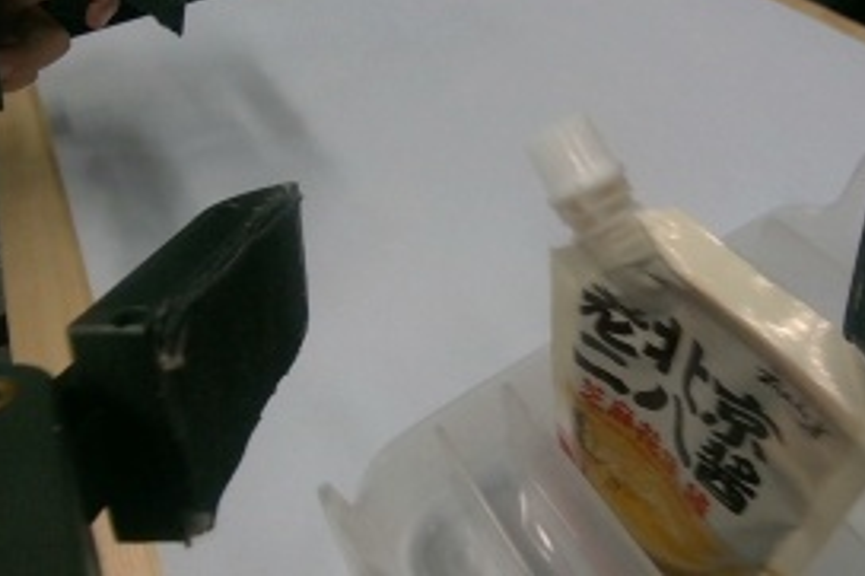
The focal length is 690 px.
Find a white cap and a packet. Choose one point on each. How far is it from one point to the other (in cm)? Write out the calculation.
White cap: pixel (577, 167), depth ≈ 15.8 cm
Packet: pixel (720, 424), depth ≈ 15.8 cm
Difference in the image plane ≈ 6.8 cm
Depth difference = 15.8 − 15.8 = 0.0 cm
Total distance = √(difference in the image plane² + depth difference²) = √(6.8² + 0.0²) = 6.8 cm
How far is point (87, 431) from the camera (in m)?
0.06
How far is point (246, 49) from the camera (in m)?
0.53
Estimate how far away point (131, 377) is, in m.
0.06
